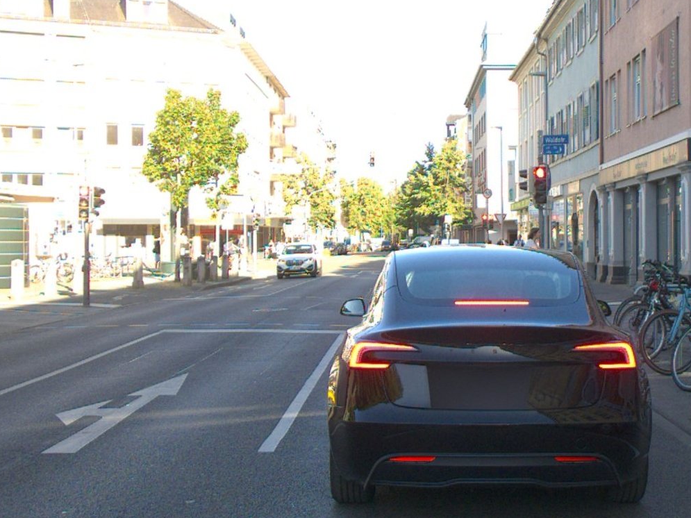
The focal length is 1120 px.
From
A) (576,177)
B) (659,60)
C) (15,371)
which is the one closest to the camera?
(15,371)

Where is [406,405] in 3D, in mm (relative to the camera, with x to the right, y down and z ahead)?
(320, 722, 5828)

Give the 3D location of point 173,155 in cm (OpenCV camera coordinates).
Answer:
(-665, -385, 4430)

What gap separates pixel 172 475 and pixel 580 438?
297 cm

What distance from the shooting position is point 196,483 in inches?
285

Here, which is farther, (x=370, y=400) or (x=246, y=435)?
(x=246, y=435)

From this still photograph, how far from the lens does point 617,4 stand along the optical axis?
118 feet

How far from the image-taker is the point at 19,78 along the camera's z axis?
81.1 meters

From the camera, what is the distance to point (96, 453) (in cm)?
823

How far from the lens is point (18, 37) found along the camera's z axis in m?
81.3

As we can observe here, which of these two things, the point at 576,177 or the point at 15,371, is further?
the point at 576,177

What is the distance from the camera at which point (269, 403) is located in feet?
34.8

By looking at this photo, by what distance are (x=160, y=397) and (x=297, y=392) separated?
1.33 metres

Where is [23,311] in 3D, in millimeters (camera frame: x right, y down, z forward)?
(-7742, 1207, 27974)

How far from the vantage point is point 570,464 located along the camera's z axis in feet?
18.6

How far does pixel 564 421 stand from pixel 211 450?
10.8ft

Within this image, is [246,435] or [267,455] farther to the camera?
[246,435]

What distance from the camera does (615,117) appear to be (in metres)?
37.5

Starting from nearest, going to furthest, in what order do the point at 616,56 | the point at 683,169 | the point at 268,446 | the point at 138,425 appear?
the point at 268,446, the point at 138,425, the point at 683,169, the point at 616,56

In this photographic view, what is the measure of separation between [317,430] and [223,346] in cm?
745

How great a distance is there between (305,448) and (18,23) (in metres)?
77.8

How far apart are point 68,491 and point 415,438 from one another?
2.47m

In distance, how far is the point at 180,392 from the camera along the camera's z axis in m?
11.5
